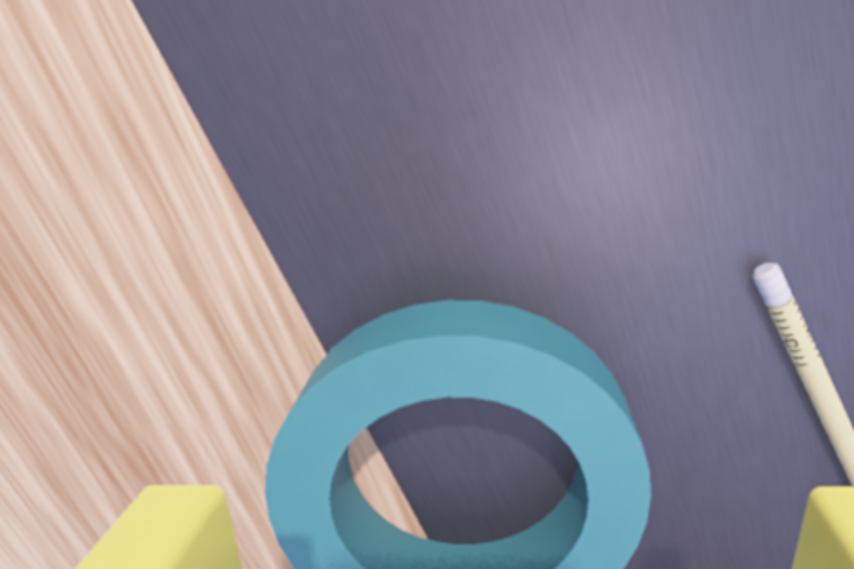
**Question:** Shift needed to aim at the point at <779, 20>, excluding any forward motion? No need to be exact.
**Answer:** 0.07 meters right and 0.09 meters up

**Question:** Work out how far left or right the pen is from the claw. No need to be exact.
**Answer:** 0.09 meters right

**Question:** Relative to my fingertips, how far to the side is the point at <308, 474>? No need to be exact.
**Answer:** 0.06 meters left

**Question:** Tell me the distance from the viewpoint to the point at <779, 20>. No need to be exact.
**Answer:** around 0.15 meters

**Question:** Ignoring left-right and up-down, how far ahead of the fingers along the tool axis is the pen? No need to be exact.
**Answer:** around 0.08 meters

